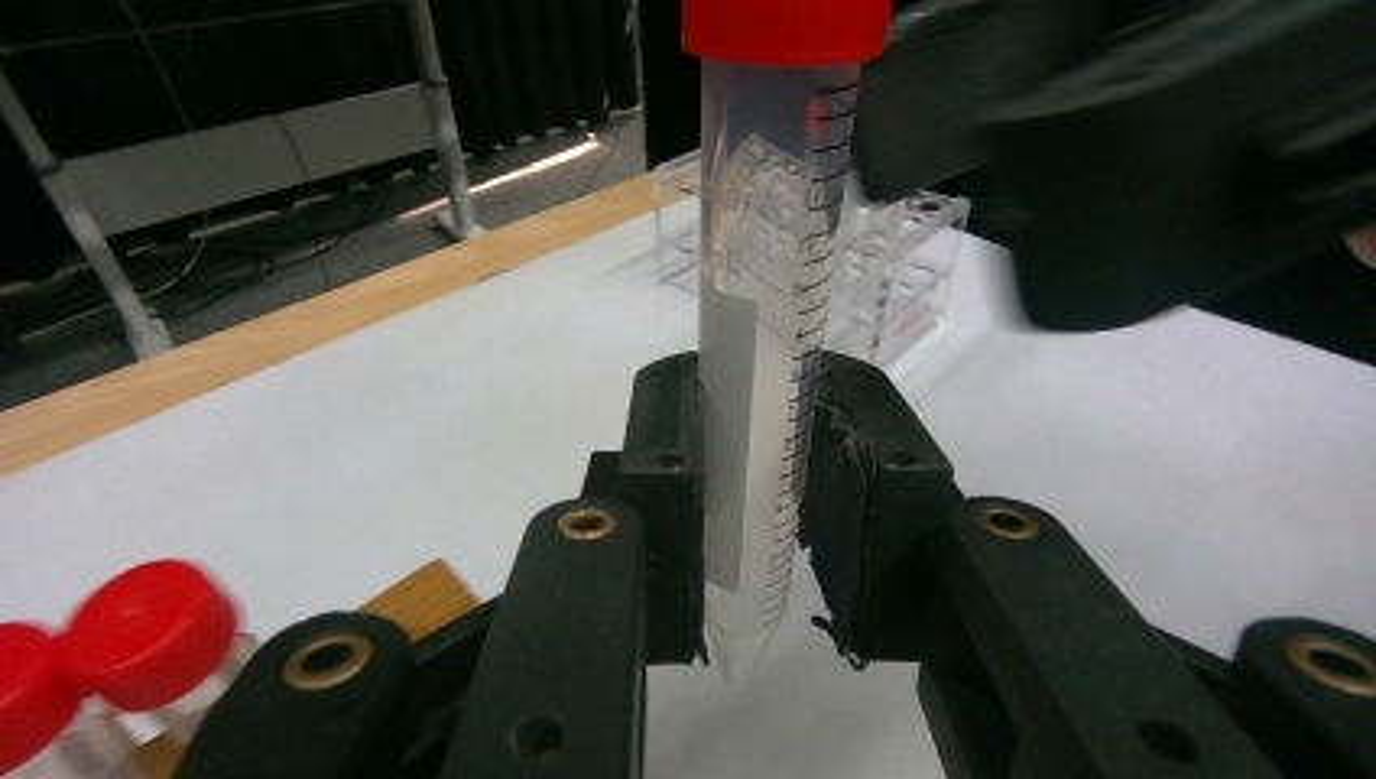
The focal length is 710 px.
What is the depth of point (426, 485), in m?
0.31
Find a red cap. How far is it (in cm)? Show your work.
Pixel: (786, 30)
Edges: (683, 34), (887, 34)
Apparent span = 887 − 683 = 204 px
Actual span ≈ 2.0 cm
Depth = focal length × actual span ÷ apparent span = 710 × 2.0 ÷ 204 = 7.0 cm
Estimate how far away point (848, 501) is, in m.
0.08
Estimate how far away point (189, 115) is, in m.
1.63
